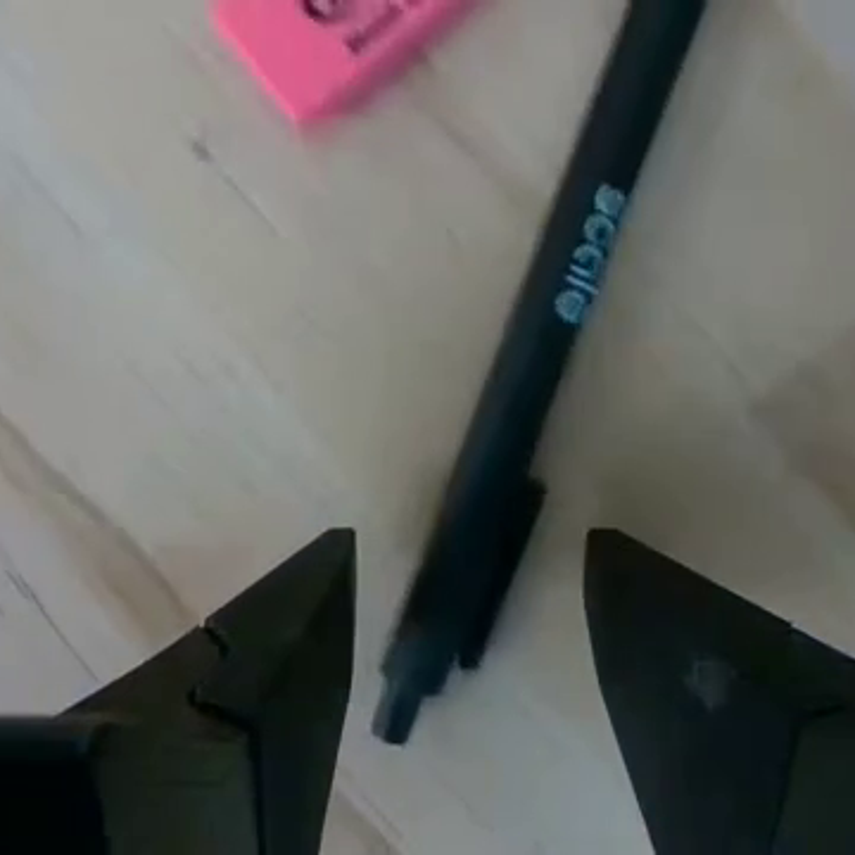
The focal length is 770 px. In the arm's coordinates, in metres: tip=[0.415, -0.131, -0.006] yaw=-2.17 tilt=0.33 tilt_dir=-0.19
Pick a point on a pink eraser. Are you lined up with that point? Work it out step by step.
Pink eraser: pixel (326, 48)
Going straight down, the gripper lands at: (485, 568)
Error right in the picture ≈ -0.022 m
Error up in the picture ≈ 0.075 m
Picture right, in the arm's axes = (cos(yaw), sin(yaw)) = (cos(-2.17), sin(-2.17)) = (-0.564, -0.826)
Picture up, in the arm's axes = (-sin(yaw), cos(yaw)) = (0.826, -0.564)
Move = error right · picture right + error up · picture up = -0.022 · (-0.564, -0.826) + 0.075 · (0.826, -0.564) = (0.074, -0.024) m
Target = tip + move = (0.415, -0.131) + (0.074, -0.024) = (0.489, -0.155) m
Distance to move = √(0.074² + (-0.024)²) = 0.078 m
Lined up (within 0.02 m)? 0.078 ≥ 0.02, so no
